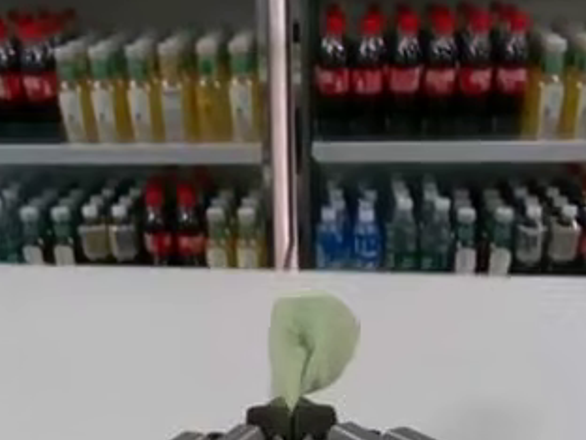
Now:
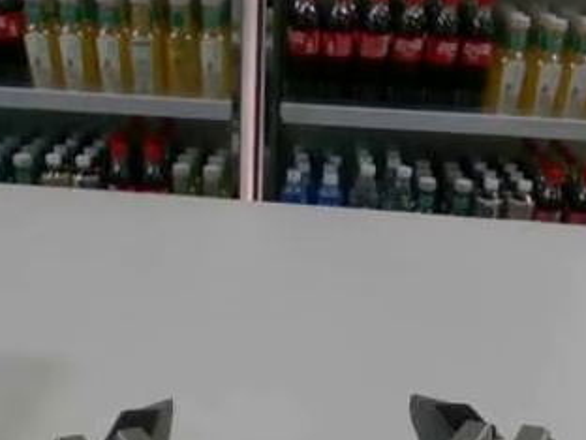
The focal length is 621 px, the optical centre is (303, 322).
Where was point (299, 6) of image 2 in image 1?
[326, 45]
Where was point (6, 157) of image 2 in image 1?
[44, 211]
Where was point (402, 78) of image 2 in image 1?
[436, 109]
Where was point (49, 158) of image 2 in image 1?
[86, 211]
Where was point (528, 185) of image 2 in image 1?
[573, 210]
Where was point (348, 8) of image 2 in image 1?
[376, 44]
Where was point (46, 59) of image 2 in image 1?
[79, 115]
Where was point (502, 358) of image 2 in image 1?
out of view
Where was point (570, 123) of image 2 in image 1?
out of view
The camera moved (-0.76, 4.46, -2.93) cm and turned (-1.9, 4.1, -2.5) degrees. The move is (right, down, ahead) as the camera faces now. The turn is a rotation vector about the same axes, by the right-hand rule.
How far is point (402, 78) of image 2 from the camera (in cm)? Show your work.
In image 1: (436, 109)
Lens distortion: small
With the camera's turn undone = (436, 109) rotated by (1.9, -4.1, 2.5) degrees = (401, 94)
Shift in y = 94 - 78 = 16 px
Pixels from centre = 94 - 322 = -228 px
Depth = (focal length * move down - pixels from centre * move ahead) / shift = (621 * 4.46 - (-228) * (-2.93)) / 16 = (2769.66 - 668.04) / 16 = 2101.62 / 16 = 131.4 cm
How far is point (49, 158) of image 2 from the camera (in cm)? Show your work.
In image 1: (86, 211)
Lens distortion: small
With the camera's turn undone = (86, 211) rotated by (1.9, -4.1, 2.5) degrees = (39, 175)
Shift in y = 175 - 158 = 17 px
Pixels from centre = 175 - 322 = -147 px
Depth = (focal length * move down - pixels from centre * move ahead) / shift = (621 * 4.46 - (-147) * (-2.93)) / 17 = (2769.66 - 430.71) / 17 = 2338.95 / 17 = 137.6 cm
